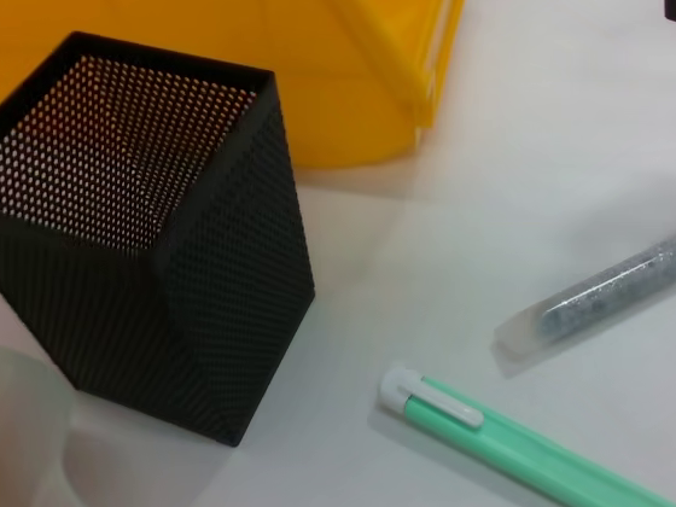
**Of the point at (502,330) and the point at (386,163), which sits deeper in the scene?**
My answer is the point at (386,163).

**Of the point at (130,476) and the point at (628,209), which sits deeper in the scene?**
The point at (628,209), I'd say.

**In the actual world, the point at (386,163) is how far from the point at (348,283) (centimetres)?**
Straight line: 6.9 cm.

